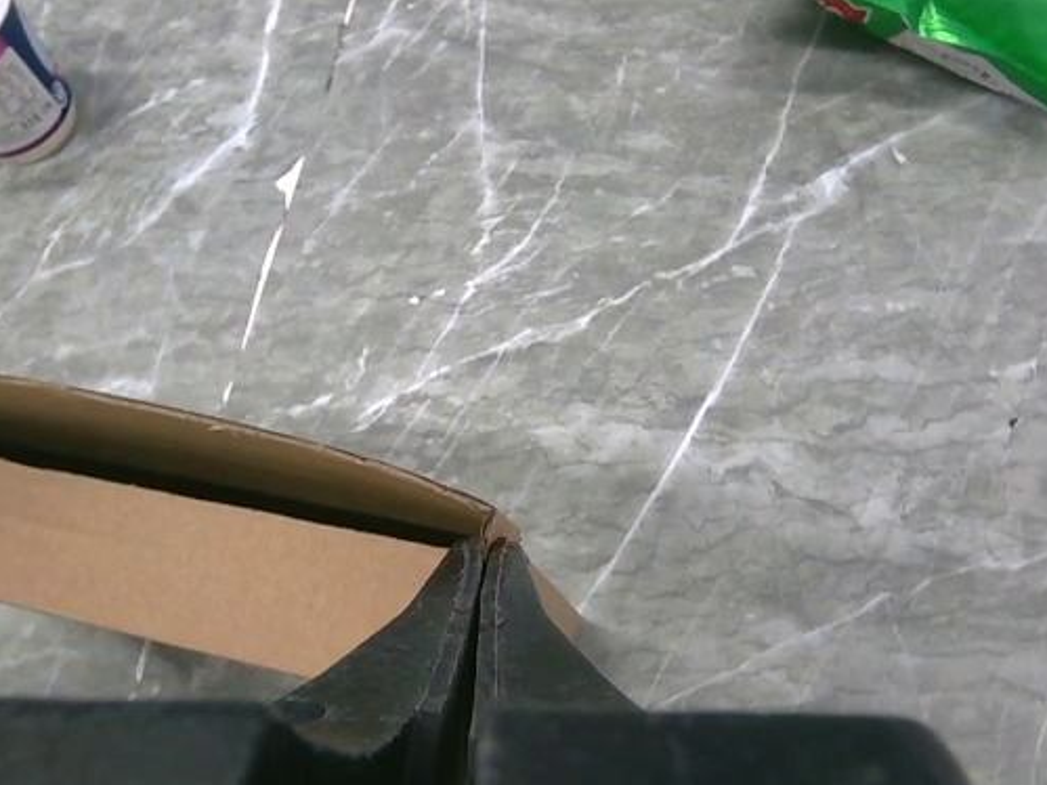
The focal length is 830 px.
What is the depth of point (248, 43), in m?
0.406
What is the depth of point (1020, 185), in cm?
32.4
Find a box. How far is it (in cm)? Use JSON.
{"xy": [145, 519], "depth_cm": 17.0}
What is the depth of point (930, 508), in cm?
28.3
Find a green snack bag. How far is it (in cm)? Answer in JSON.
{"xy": [1027, 30], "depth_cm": 30.0}
